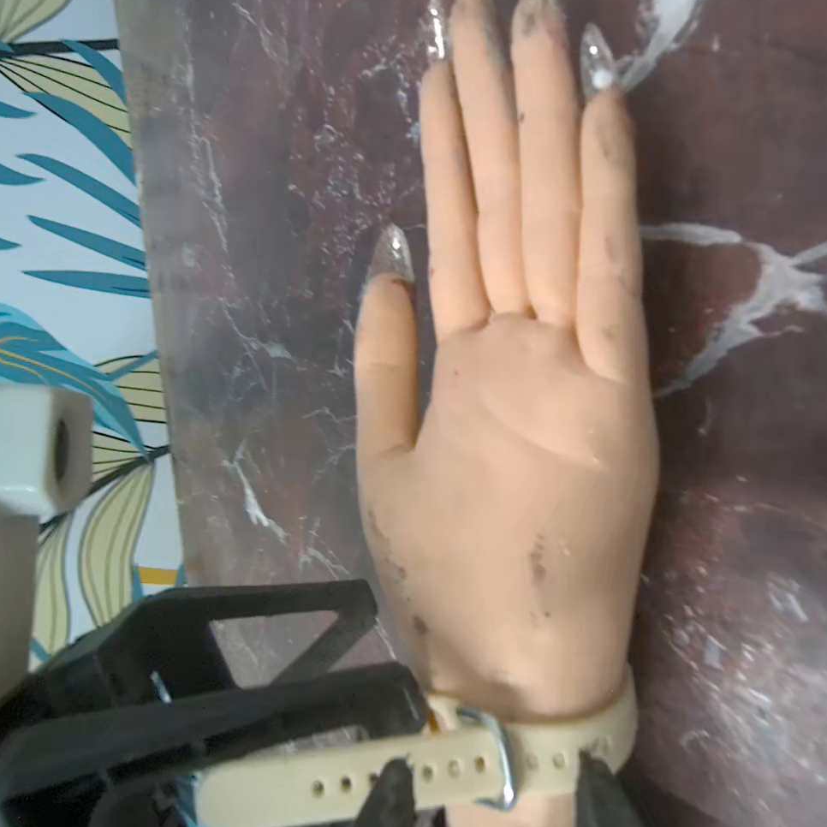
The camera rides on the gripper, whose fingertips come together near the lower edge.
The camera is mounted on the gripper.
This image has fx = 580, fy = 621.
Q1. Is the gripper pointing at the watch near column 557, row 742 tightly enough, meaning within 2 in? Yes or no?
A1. yes

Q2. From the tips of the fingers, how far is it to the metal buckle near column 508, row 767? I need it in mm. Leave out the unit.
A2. 27

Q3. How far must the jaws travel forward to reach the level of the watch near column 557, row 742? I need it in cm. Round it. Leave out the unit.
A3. 2

